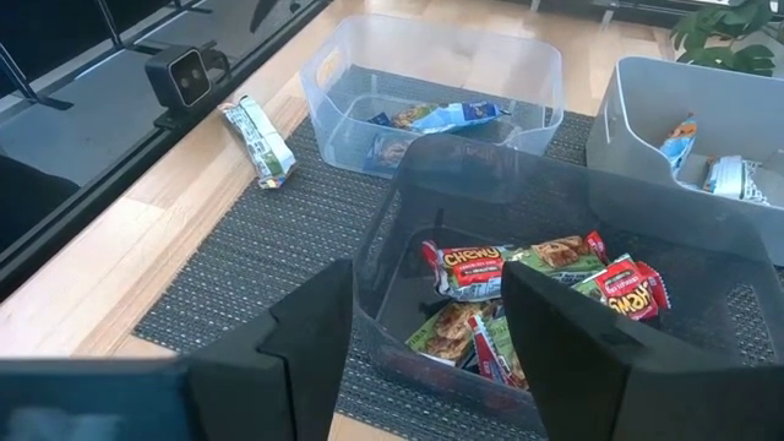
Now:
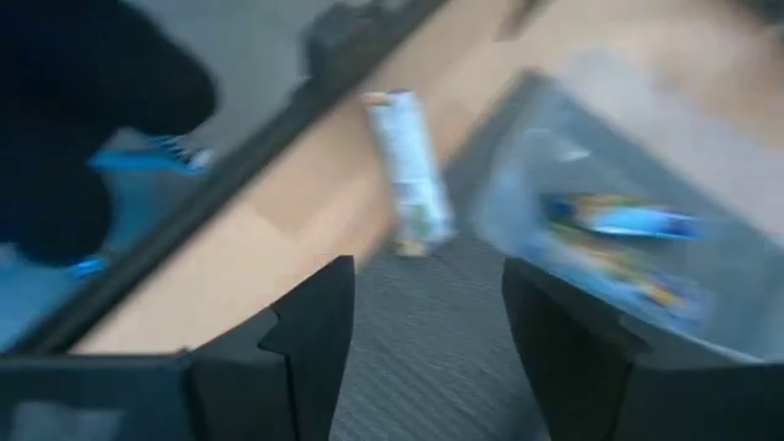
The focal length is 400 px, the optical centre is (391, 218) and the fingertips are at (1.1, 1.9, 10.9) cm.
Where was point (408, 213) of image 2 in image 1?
[261, 161]
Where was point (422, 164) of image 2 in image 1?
[266, 129]
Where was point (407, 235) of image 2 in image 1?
[265, 177]
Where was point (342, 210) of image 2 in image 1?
[209, 178]
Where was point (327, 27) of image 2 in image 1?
[161, 59]
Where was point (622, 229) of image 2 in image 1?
[439, 128]
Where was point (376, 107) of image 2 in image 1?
[227, 110]
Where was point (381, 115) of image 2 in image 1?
[230, 112]
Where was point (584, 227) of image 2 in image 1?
[407, 132]
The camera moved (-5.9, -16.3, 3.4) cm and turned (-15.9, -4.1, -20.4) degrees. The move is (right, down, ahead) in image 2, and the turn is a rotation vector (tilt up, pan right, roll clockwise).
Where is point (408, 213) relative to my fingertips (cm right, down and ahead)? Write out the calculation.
Same point in image 1: (261, 161)
Lens distortion: small
Without the rotation = (261, 161) rotated by (15.9, 4.1, 20.4) degrees = (331, 3)
Disparity in y = 3 - 213 = -210 px
Pixels from centre = 3 - 218 = -215 px
Depth = (focal length * move down - pixels from centre * move ahead) / disparity = (400 * (-16.3) - (-215) * 3.4) / (-210) = (-6520 - (-731)) / (-210) = -5789 / (-210) = 27.6 cm
Right of the camera = (x - centre x) * depth / focal length = (408 - 391) * 27.6 / 400 = 1.2 cm
Down from the camera = (y - centre y) * depth / focal length = (213 - 218) * 27.6 / 400 = -0.3 cm
Offset = (right, down, depth) - fingertips = (1.2, -0.3, 27.6) - (1.1, 1.9, 10.9) = (0.1, -2.2, 16.7) cm
Is that point where the fingertips would close? no
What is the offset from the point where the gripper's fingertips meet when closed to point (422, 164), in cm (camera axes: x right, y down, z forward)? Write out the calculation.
Same point in image 1: (266, 129)
Lens distortion: small
Without the rotation = (266, 129) rotated by (15.9, 4.1, 20.4) degrees = (347, -33)
Disparity in y = -33 - 164 = -197 px
Pixels from centre = -33 - 218 = -251 px
Depth = (focal length * move down - pixels from centre * move ahead) / disparity = (400 * (-16.3) - (-251) * 3.4) / (-197) = (-6520 - (-853.4)) / (-197) = -5666.6 / (-197) = 28.8 cm
Right of the camera = (x - centre x) * depth / focal length = (422 - 391) * 28.8 / 400 = 2.2 cm
Down from the camera = (y - centre y) * depth / focal length = (164 - 218) * 28.8 / 400 = -3.9 cm
Offset = (right, down, depth) - fingertips = (2.2, -3.9, 28.8) - (1.1, 1.9, 10.9) = (1.1, -5.8, 17.9) cm
Is that point where the fingertips would close? no
